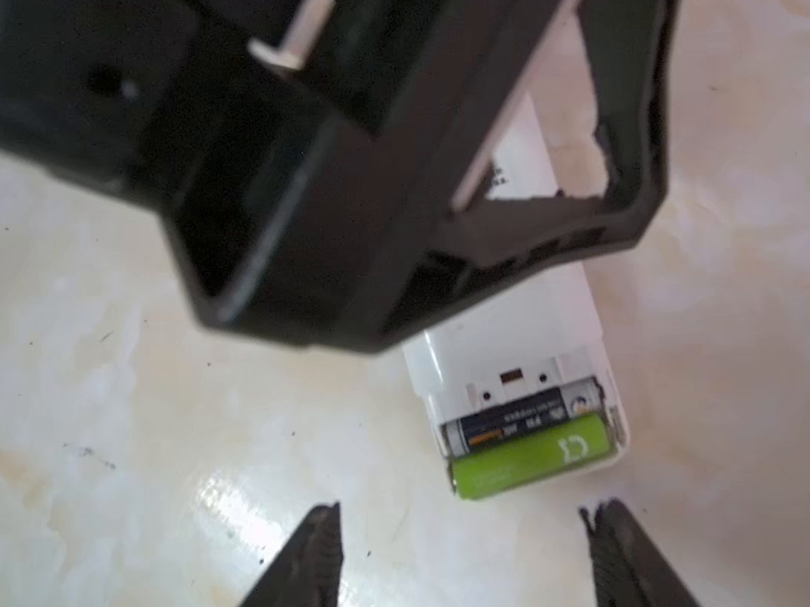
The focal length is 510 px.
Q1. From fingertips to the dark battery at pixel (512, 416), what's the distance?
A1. Approximately 0.045 metres.

